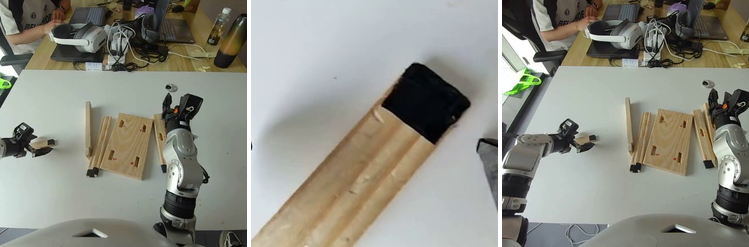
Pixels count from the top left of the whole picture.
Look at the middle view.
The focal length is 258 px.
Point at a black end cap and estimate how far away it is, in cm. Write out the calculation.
Location: (425, 101)
Edge pixels: (398, 82), (453, 122)
Size in pixels = √((453 − 398)² + (122 − 82)²) = 68 px
Real size ≈ 2.5 cm
Distance from the camera = focal length × real size / size in pixels = 258 × 2.5 / 68 = 9.5 cm
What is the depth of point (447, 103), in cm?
9.6
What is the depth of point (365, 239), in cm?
9.9
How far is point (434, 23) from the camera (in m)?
0.10
